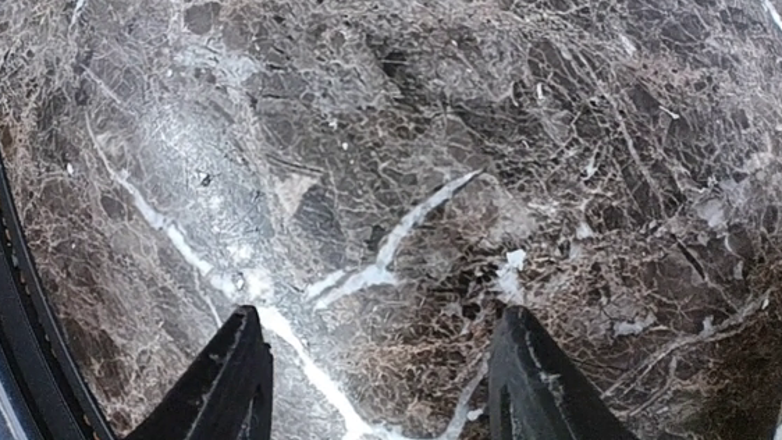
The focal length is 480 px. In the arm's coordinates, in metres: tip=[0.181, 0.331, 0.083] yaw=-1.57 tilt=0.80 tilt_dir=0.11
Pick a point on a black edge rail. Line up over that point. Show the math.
Black edge rail: at (61, 407)
Spot straight below the gripper: (407, 302)
Offset right in the image: about -0.152 m
Offset up in the image: about -0.061 m
Image right, in the arm's axes = (cos(yaw), sin(yaw)) = (cos(-1.57), sin(-1.57)) = (0.001, -1.000)
Image up, in the arm's axes = (-sin(yaw), cos(yaw)) = (1.000, 0.001)
Move = offset right * image right + offset up * image up = -0.152 * (0.001, -1.000) + (-0.061) * (1.000, 0.001) = (-0.061, 0.152) m
New position = tip + move = (0.181, 0.331) + (-0.061, 0.152) = (0.120, 0.483) m
Length of the move = sqrt((-0.061)^2 + 0.152^2) = 0.164 m
Lined up to begin with (within 0.02 m)? 0.164 >= 0.02, so no
